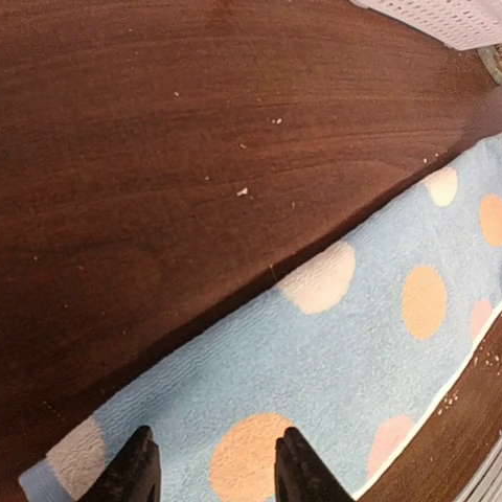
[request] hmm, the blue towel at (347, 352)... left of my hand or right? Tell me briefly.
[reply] The blue towel is positioned to the gripper's right.
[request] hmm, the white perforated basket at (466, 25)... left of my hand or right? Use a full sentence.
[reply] The white perforated basket is positioned to the gripper's right.
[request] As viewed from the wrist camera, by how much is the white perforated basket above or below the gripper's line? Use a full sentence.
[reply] According to the wrist camera, the white perforated basket sits relative to the claw's center line at 0.197 metres up.
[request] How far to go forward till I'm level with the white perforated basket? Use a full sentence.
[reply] Along where the gripper points, the separation between its tips and the white perforated basket is 0.228 metres.
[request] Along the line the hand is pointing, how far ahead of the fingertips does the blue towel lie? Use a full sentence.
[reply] Measured along the approach axis, the fingertips are short of the blue towel by 0.064 metres.
